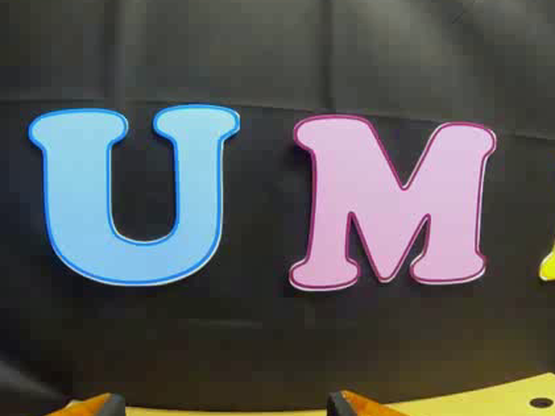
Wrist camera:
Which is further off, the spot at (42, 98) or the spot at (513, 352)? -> the spot at (513, 352)
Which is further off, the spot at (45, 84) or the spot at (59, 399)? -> the spot at (59, 399)
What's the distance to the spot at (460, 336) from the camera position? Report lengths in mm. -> 716mm
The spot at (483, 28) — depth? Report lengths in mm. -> 676mm
